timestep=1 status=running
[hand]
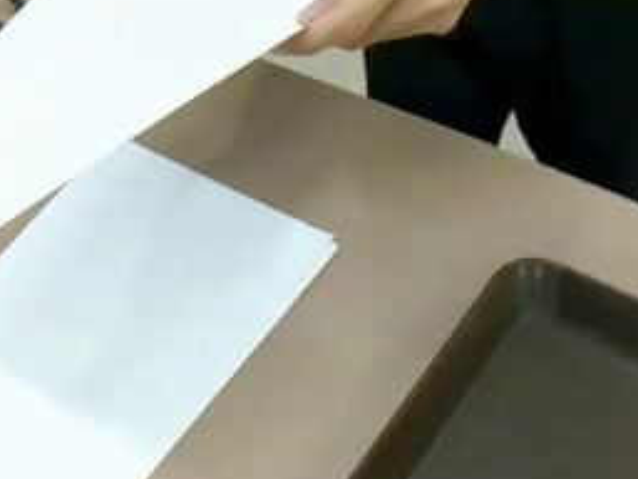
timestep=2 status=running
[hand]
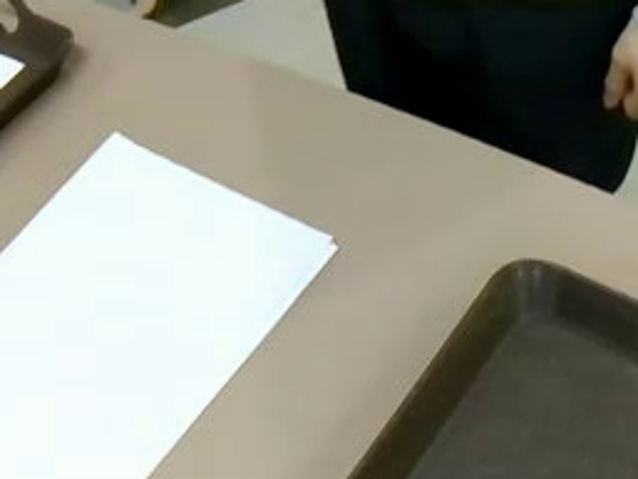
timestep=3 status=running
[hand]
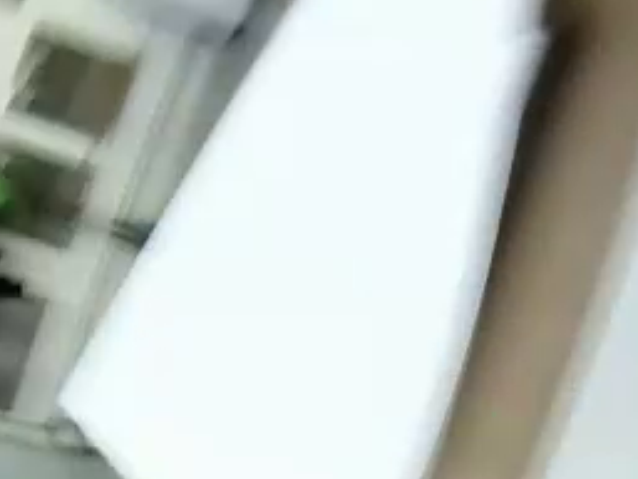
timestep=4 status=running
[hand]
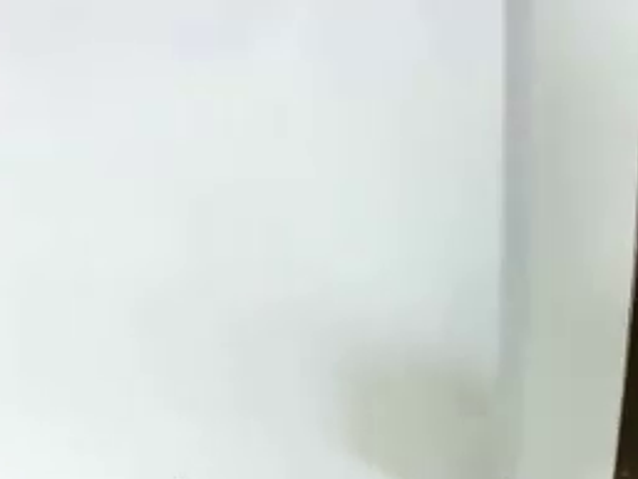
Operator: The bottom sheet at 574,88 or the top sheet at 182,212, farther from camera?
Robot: The top sheet
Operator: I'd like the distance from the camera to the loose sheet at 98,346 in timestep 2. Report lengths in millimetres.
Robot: 563 mm
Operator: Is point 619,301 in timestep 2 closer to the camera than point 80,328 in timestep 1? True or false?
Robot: True
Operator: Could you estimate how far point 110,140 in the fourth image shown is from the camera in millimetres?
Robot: 206 mm
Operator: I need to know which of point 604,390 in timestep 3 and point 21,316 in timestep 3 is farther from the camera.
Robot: Point 21,316 in timestep 3
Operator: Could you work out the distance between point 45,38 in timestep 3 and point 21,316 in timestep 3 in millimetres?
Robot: 1355 mm
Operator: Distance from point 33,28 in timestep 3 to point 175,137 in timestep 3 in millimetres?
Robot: 863 mm
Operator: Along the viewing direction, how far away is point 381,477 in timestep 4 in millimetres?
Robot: 205 mm
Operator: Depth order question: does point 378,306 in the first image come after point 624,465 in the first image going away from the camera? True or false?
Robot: True
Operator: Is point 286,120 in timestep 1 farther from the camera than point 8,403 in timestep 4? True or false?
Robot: True
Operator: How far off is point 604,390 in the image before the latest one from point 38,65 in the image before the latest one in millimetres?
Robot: 3918 mm
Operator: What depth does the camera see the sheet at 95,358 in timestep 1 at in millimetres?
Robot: 556 mm
